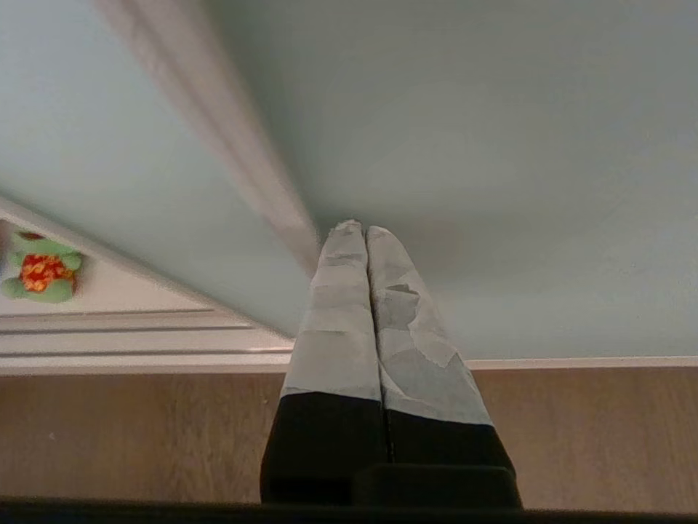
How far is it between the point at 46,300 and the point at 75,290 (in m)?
0.05

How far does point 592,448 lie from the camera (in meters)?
0.81

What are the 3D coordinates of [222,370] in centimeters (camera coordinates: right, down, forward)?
(-23.8, 20.4, 85.9)

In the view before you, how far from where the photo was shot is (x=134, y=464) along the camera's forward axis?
83.6cm

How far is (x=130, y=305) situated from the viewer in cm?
83.5

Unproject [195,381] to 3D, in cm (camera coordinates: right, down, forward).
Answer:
(-29.6, 23.0, 87.5)

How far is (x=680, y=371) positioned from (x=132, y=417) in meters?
1.00

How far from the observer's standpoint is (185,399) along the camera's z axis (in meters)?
0.87

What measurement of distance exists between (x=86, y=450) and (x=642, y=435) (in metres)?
1.00

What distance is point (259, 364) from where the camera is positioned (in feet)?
2.65

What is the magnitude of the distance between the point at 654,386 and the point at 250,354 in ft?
2.31

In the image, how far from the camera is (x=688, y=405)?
82.6 cm

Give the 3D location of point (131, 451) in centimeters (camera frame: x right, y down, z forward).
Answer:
(-40.8, 35.6, 84.3)

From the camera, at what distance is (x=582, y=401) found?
832mm

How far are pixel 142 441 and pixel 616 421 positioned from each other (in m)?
0.85

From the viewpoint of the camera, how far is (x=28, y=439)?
0.86 metres

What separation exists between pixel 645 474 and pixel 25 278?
1.11m

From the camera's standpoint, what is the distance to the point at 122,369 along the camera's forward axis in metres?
0.84
